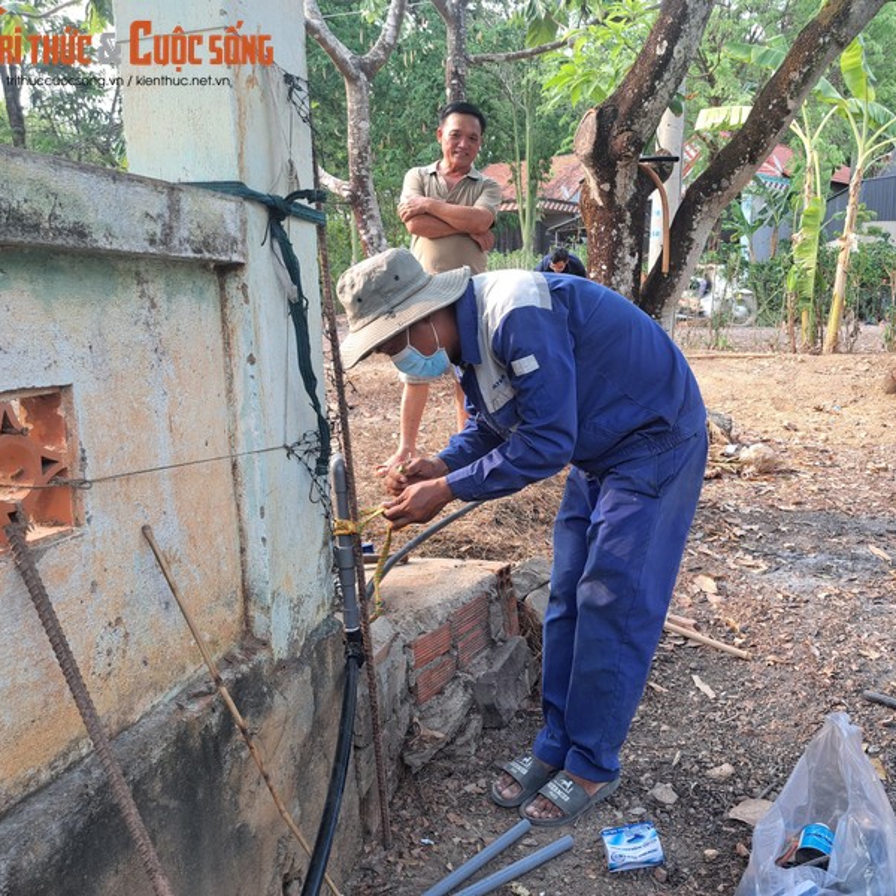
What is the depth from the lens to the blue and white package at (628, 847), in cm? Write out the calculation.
Opposite edges: (604, 851), (660, 842)
Real size across the view: about 17.0 cm
Apparent size = sqrt((660 - 604)^2 + (851 - 842)^2) = 57 px
Focal length: about 880 px
Depth = focal length * real size / apparent size = 880 * 17.0 / 57 = 262.5 cm
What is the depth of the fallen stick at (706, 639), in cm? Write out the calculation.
Opposite edges: (664, 624), (750, 657)
Real size across the view: about 40.2 cm
Apparent size = sqrt((750 - 664)^2 + (657 - 624)^2) = 92 px
Depth = focal length * real size / apparent size = 880 * 40.2 / 92 = 384.5 cm
